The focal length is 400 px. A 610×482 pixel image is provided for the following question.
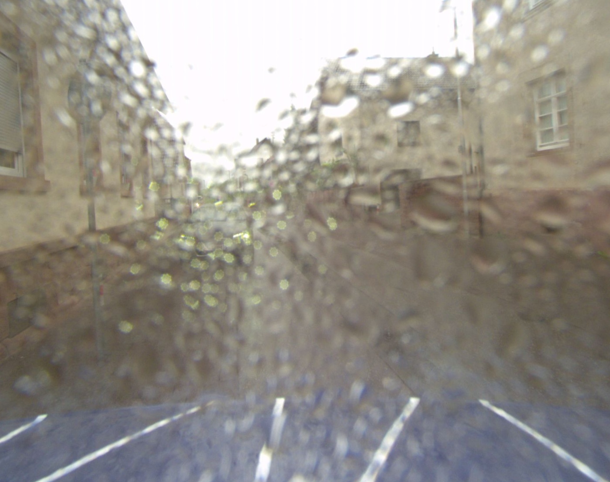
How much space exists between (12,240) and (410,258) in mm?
7569

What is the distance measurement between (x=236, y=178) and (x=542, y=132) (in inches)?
2870

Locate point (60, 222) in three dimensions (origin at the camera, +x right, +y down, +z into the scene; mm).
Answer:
(-3694, -273, 5766)

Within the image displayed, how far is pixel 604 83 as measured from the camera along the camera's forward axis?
267 inches

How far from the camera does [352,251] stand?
1110 cm

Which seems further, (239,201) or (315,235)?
(239,201)

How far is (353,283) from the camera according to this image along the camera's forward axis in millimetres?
7478

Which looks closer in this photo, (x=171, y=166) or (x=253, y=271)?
(x=253, y=271)

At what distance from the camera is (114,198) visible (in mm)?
8757

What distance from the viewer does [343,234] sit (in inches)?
590

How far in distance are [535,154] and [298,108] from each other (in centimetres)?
2259

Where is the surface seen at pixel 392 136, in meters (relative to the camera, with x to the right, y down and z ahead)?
(4.50, -5.54, 20.75)

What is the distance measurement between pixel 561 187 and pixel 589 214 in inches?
33.8

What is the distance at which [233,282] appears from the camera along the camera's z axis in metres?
8.01

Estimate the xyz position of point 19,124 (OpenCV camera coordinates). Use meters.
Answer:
(-3.70, -1.50, 4.78)

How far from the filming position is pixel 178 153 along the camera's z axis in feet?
84.7

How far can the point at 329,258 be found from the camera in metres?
10.2

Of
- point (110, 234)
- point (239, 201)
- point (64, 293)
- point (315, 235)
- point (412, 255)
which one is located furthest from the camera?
point (239, 201)

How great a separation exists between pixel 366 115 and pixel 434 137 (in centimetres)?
401

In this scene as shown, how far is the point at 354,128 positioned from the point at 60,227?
17.7m

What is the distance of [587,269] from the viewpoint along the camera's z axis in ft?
23.9

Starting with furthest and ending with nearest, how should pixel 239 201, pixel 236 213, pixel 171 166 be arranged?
pixel 239 201
pixel 171 166
pixel 236 213

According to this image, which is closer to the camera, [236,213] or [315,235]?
[236,213]
